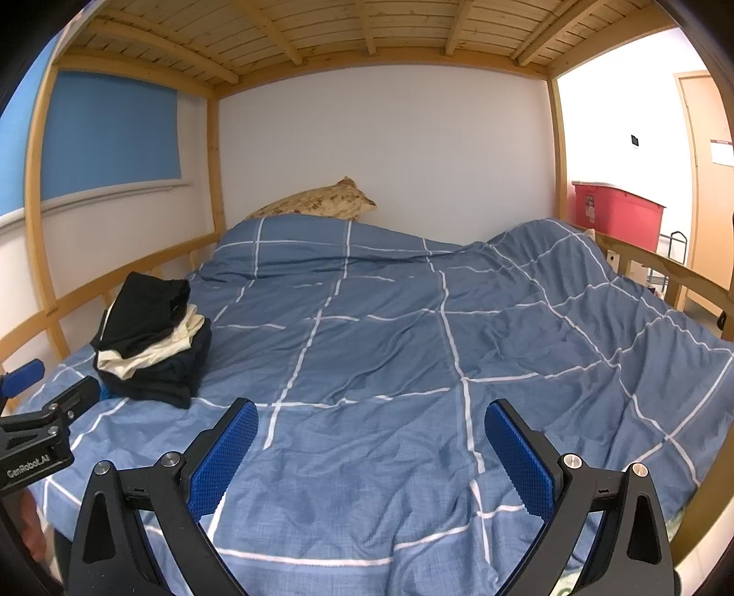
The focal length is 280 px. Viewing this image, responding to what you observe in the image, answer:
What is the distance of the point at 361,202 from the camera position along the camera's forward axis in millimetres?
1021

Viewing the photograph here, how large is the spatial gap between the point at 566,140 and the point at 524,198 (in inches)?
17.77

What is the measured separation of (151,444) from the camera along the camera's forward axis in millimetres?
297

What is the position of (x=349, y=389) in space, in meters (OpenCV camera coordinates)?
(-0.036, 0.125, 0.463)

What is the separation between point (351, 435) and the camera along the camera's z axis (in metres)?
0.36

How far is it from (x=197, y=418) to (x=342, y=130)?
53.12 inches

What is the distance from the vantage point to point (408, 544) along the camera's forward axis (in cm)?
20.3

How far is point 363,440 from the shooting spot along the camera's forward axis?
0.35 meters

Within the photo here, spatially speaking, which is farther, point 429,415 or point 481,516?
point 429,415

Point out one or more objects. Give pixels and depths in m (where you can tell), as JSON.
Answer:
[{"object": "duvet", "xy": [414, 344], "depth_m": 0.586}, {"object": "red bin", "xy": [620, 214]}]

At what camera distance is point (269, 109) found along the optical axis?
1135mm

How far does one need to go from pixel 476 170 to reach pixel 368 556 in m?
1.46

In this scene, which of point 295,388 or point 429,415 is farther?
point 295,388

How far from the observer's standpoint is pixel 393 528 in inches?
8.65

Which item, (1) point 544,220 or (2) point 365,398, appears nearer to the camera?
(2) point 365,398

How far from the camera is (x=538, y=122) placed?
3.365 ft

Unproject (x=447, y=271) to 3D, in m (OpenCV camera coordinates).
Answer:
(0.242, -0.140, 0.868)

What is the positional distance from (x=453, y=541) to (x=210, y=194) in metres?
1.73
